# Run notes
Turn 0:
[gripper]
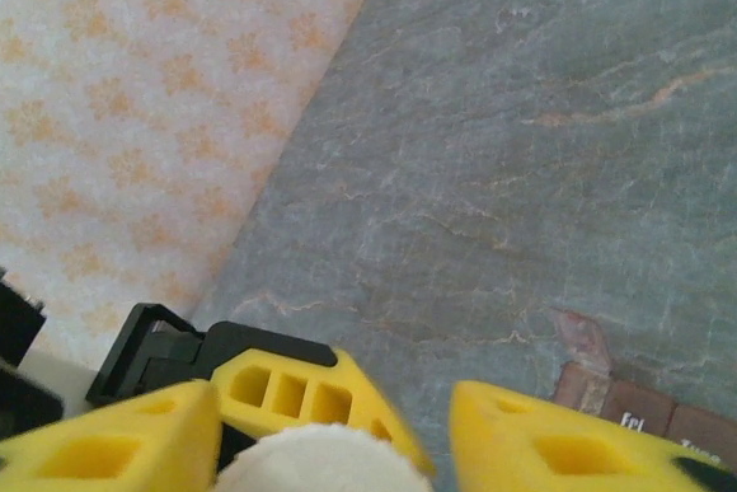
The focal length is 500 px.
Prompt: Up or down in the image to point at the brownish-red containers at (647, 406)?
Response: down

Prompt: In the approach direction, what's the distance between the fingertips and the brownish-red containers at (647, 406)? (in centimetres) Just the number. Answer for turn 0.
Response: 10

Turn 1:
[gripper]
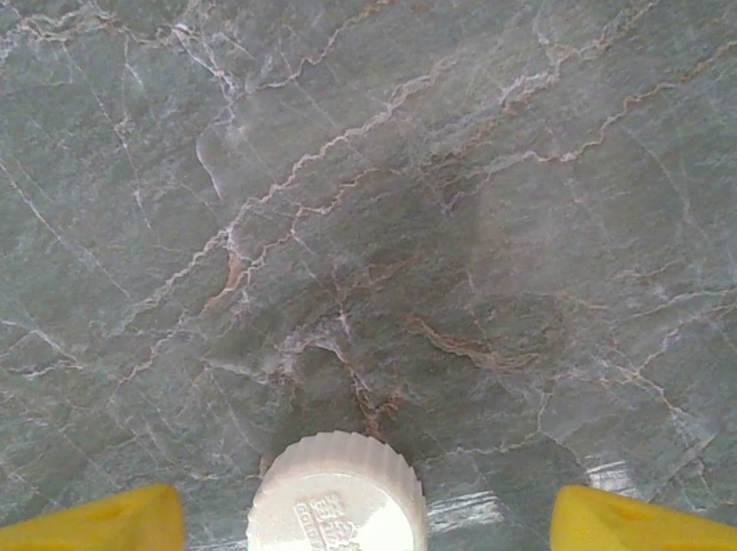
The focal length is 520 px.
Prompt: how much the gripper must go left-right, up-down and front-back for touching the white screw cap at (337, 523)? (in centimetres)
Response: left by 1; down by 2; forward by 1

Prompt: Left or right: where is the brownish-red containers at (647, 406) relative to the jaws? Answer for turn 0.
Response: right

